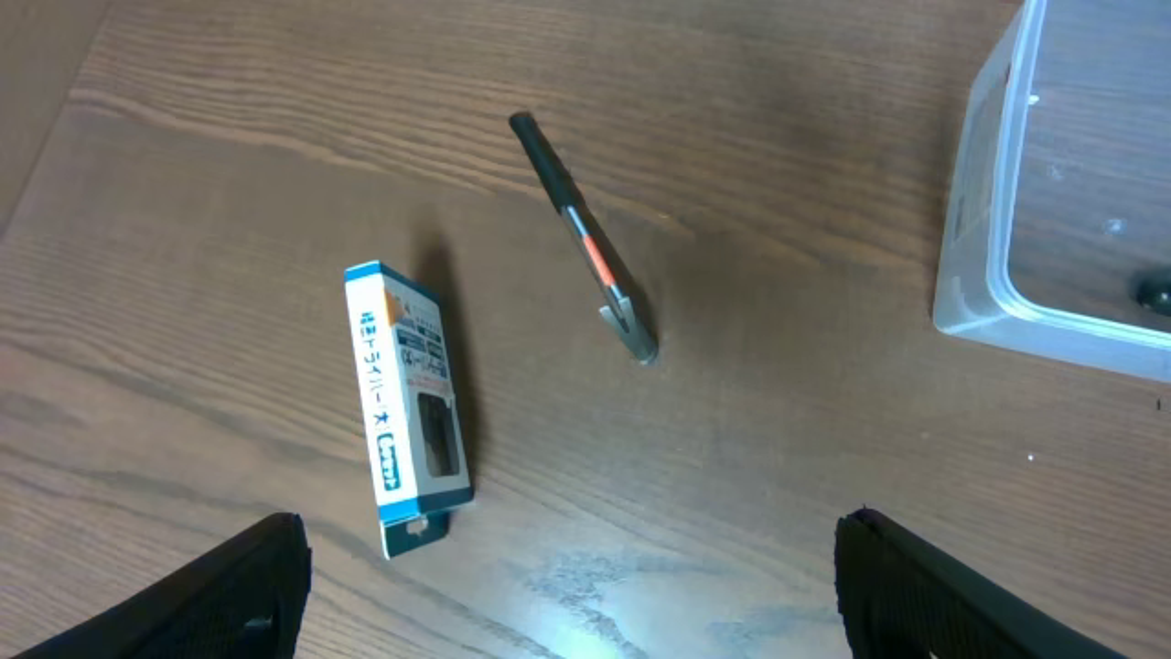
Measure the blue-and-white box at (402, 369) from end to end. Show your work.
True size ~ 15.5 cm
Edge pixels: (385, 265), (431, 541)
Apparent size = sqrt((431 - 385)**2 + (541 - 265)**2) = 280 px
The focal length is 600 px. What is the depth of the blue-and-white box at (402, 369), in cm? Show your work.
Distance = focal length * true size / apparent size = 600 * 15.5 / 280 = 33.2 cm
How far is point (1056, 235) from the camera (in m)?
0.335
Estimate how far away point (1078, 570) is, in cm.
30.2
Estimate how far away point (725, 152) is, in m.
0.376
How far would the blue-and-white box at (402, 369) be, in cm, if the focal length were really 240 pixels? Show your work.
Distance = focal length * true size / apparent size = 240 * 15.5 / 280 = 13.3 cm
